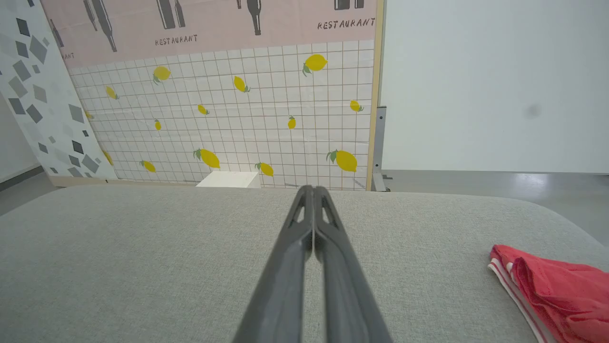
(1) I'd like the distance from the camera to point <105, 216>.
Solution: Around 40.2 cm.
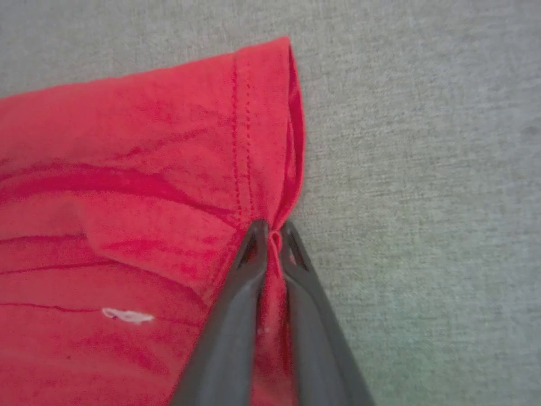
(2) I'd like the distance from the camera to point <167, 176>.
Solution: Around 10.6 cm.
